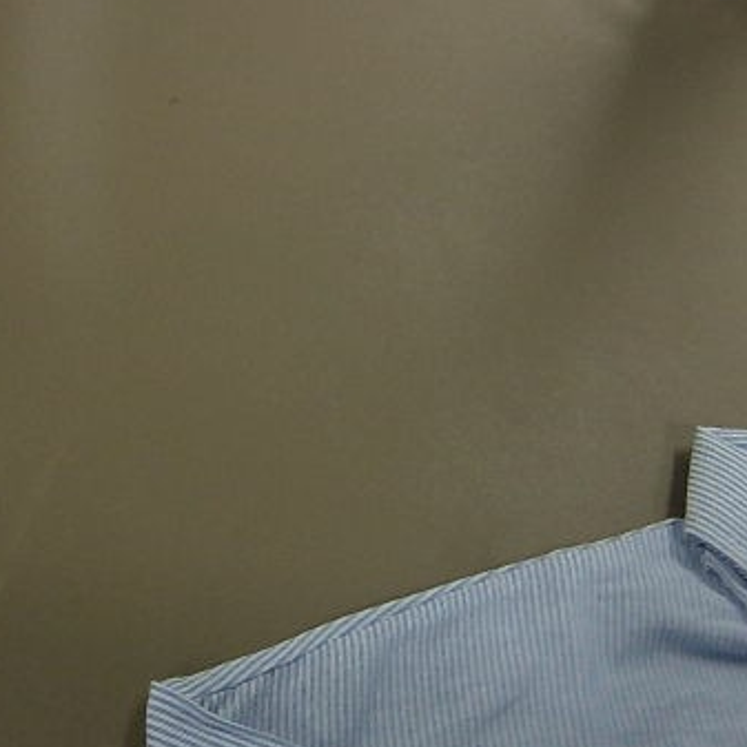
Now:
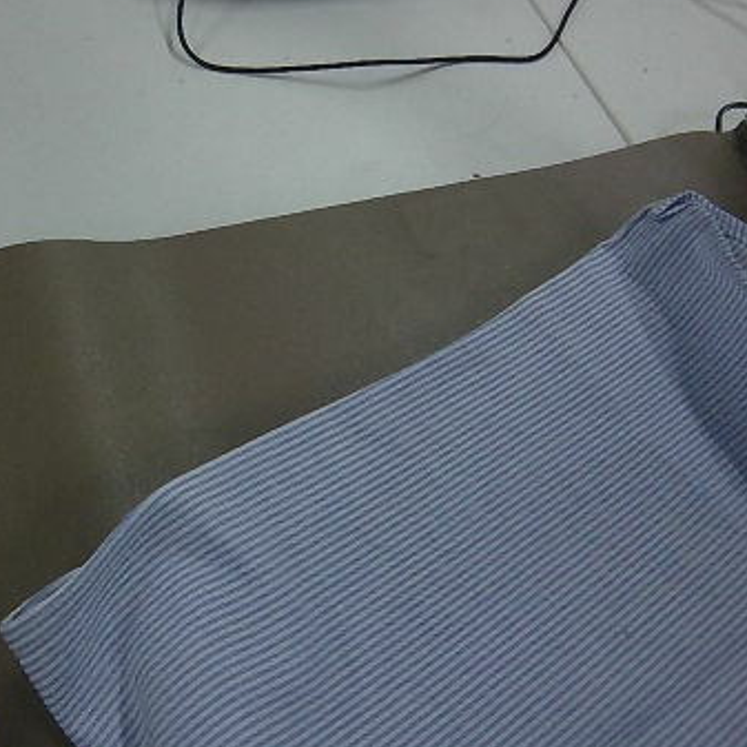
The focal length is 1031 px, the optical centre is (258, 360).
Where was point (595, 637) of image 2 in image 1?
[364, 260]
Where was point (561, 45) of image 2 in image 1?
out of view
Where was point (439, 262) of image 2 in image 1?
out of view
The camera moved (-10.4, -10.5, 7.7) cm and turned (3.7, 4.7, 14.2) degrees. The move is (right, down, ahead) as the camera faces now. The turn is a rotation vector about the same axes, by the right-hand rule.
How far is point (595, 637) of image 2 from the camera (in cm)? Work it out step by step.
Same point in image 1: (364, 260)
Lens distortion: small
With the camera's turn undone = (364, 260) rotated by (-3.7, -4.7, -14.2) degrees = (260, 314)
Parallax in x = 260 - 595 = -335 px
Pixels from centre = 260 - 258 = 2 px
Depth = (focal length * move right - pixels from centre * move ahead) / parallax = (1031 * (-10.4) - 2 * 7.7) / (-335) = (-10722.4 - 15.4) / (-335) = -10737.8 / (-335) = 32.1 cm
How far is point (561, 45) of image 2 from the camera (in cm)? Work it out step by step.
Same point in image 1: out of view, so can't triangulate
Depth: about 65.6 cm
